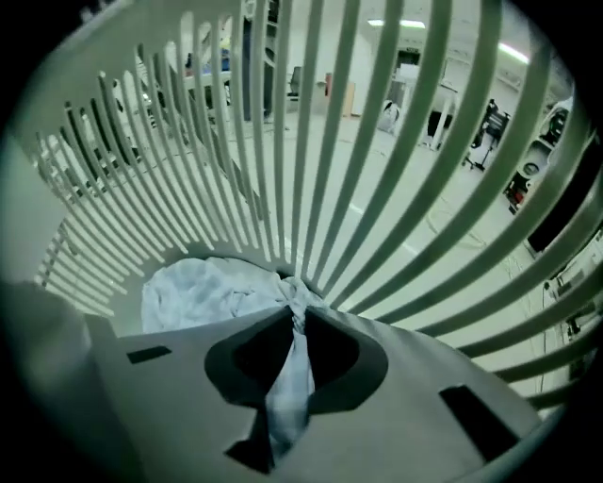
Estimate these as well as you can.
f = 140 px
- If I'm looking through this camera, how far away is the spot at pixel (343, 159)? Reply in plain English.
- It's 0.532m away.
- I'm checking: the spot at pixel (334, 199) further than 0.2m from the camera?
- yes
- Say whether the spot at pixel (320, 124) sits closer to the lens than the spot at pixel (374, 175) does.
- no
- What is the true 3D distance from the spot at pixel (374, 175) to the spot at pixel (334, 199)? Reply in plain English.
- Roughly 0.237m in a straight line.
- I need to know if the spot at pixel (392, 142) is closer than 2m to the camera.
- yes
- Between the spot at pixel (320, 124) and the spot at pixel (343, 159), what's the distance? Reply in plain English.
- Estimated: 1.152m.
